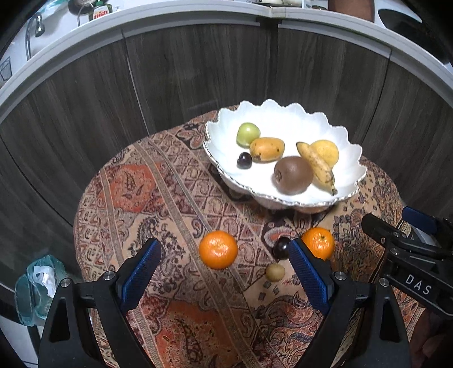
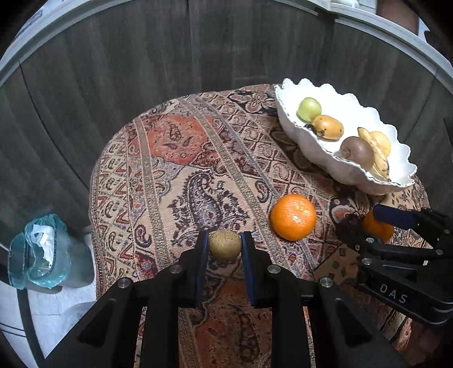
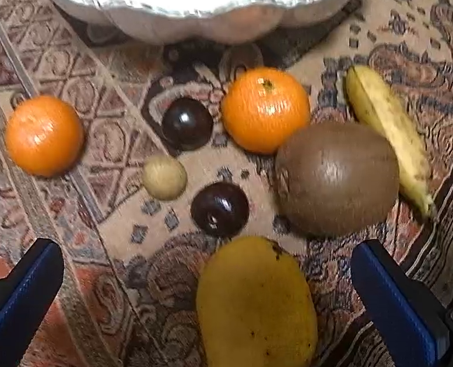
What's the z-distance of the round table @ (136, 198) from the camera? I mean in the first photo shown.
10.6 inches
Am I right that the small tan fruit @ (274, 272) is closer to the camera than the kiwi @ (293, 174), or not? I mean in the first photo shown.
yes
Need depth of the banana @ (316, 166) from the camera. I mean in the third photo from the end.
9.6 inches
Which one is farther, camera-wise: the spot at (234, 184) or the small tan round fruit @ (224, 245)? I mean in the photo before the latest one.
the spot at (234, 184)
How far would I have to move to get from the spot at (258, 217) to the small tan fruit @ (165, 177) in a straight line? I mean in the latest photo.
2.0 inches
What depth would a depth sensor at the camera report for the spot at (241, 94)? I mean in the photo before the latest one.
13.6 inches
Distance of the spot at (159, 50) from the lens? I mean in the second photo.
10.2 inches
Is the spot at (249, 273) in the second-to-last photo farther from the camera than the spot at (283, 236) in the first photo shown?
no
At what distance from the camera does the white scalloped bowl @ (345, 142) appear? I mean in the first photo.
10.7 inches
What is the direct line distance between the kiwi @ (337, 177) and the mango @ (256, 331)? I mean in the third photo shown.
2.8 inches
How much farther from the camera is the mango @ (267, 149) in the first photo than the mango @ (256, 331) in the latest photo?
6.0 inches
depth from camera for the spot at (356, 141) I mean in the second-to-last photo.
7.3 inches
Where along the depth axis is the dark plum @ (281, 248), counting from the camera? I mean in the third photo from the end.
7.7 inches
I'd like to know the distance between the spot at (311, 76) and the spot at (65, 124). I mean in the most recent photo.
6.1 inches
